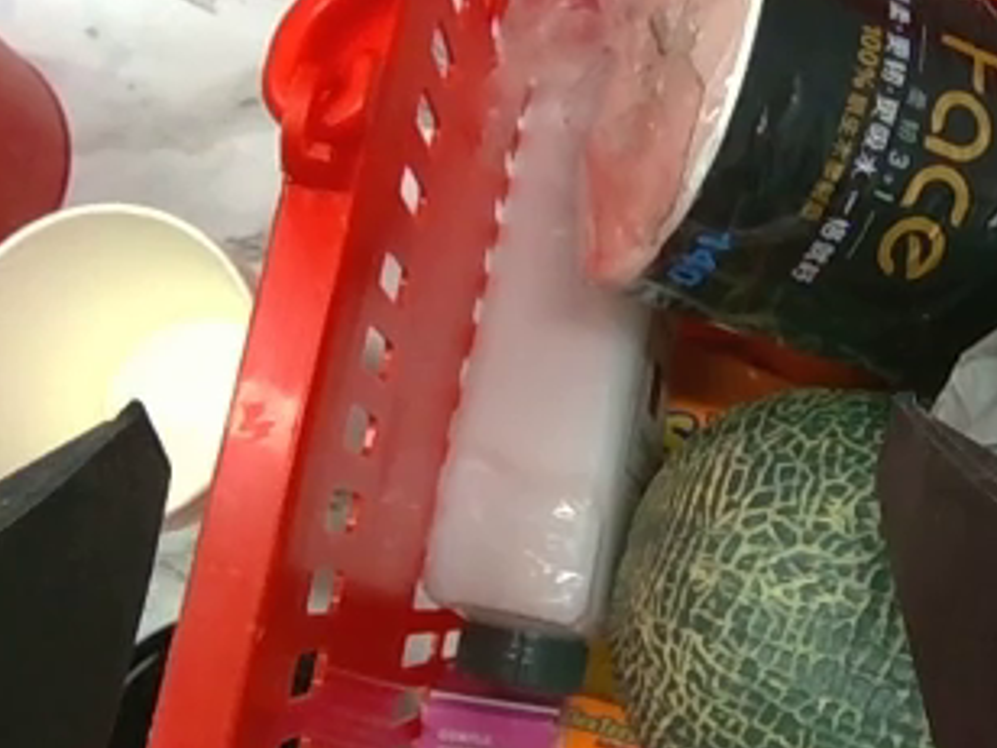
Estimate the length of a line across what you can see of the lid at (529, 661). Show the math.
Real span ≈ 3.5 cm
Edges: (458, 652), (586, 669)
Span in the image = √((586 − 458)² + (669 − 652)²) = 129 px
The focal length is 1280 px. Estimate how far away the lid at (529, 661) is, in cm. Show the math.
Depth = focal length × real span ÷ span in the image = 1280 × 3.5 ÷ 129 = 34.7 cm
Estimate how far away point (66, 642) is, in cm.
12.0
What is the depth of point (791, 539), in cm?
28.0
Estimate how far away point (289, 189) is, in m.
0.225
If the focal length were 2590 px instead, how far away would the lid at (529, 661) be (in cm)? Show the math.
Depth = focal length × real span ÷ span in the image = 2590 × 3.5 ÷ 129 = 70.3 cm
